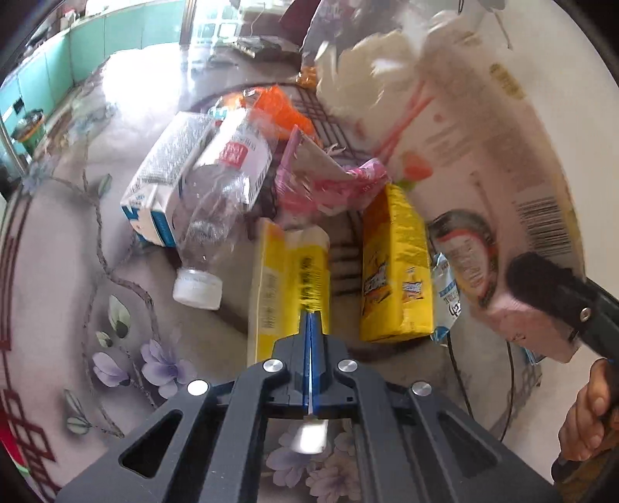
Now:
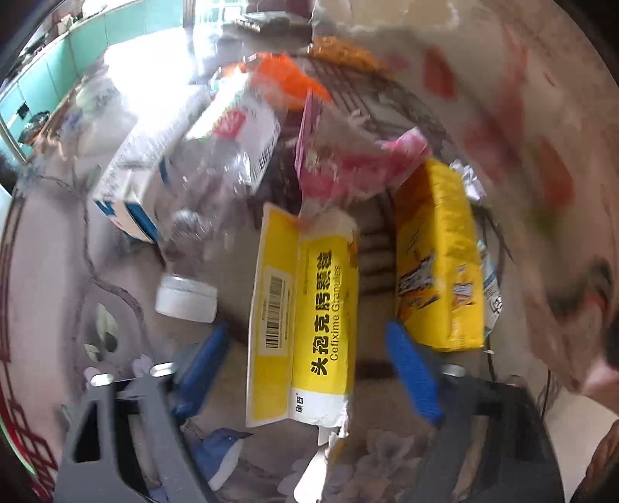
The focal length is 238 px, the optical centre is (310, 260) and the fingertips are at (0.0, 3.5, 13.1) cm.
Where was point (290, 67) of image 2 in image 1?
[282, 102]
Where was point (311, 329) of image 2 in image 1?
[296, 314]
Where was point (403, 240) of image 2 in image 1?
[368, 251]
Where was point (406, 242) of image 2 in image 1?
[371, 253]
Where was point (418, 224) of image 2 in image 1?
[379, 237]
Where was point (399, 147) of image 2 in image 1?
[362, 173]
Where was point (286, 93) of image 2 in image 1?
[277, 126]
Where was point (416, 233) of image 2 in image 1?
[377, 244]
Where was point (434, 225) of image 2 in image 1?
[389, 237]
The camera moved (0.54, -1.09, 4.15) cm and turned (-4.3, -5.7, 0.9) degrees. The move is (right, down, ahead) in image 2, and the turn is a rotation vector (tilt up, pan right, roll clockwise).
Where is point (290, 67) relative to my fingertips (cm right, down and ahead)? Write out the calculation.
In image 1: (282, 102)
Lens distortion: too large to triangulate
Depth ≈ 16.6 cm
Right of the camera ≈ -1.8 cm
Down from the camera ≈ -17.9 cm
Offset = (right, down, depth) − fingertips = (-1.8, -17.9, 16.6) − (0.0, 3.5, 13.1) = (-1.8, -21.4, 3.5) cm
Between the fingers? no
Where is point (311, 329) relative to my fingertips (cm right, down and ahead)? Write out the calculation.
In image 1: (296, 314)
Lens distortion: small
With the camera's turn undone = (296, 314) rotated by (4.3, 5.7, -0.9) degrees = (320, 295)
Parallax in y = 295 − 329 = -34 px
Pixels from centre = 295 − 260 = 35 px
Depth = (focal length × move down − pixels from centre × move ahead) / parallax = (238 × (-1.09) − 35 × 4.15) / (-34) = (-259.42 − 145.25) / (-34) = -404.67 / (-34) = 11.9 cm
Right of the camera = (x − centre x) × depth / focal length = (311 − 310) × 11.9 / 238 = 0.1 cm
Down from the camera = (y − centre y) × depth / focal length = (329 − 260) × 11.9 / 238 = 3.5 cm
Offset = (right, down, depth) − fingertips = (0.1, 3.5, 11.9) − (0.0, 3.5, 13.1) = (0.1, 0.0, -1.2) cm
Between the fingers? yes
